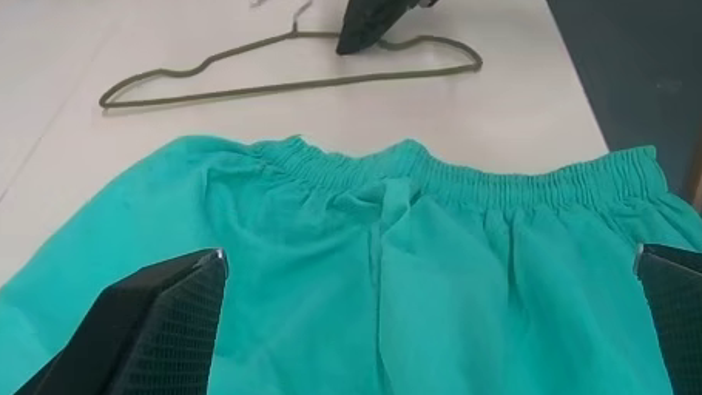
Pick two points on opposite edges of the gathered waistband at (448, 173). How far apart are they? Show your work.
Real size ~ 18.4 cm
Opposite edges: (282, 169), (663, 179)
Size in pixels = sqrt((663 - 282)**2 + (179 - 169)**2) = 381 px
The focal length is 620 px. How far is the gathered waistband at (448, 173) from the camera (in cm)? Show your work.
Distance = focal length * real size / size in pixels = 620 * 18.4 / 381 = 29.9 cm
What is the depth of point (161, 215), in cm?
30.0
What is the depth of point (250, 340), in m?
0.26
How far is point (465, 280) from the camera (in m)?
0.25
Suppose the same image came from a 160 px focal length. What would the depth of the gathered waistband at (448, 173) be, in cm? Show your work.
Distance = focal length * real size / size in pixels = 160 * 18.4 / 381 = 7.7 cm
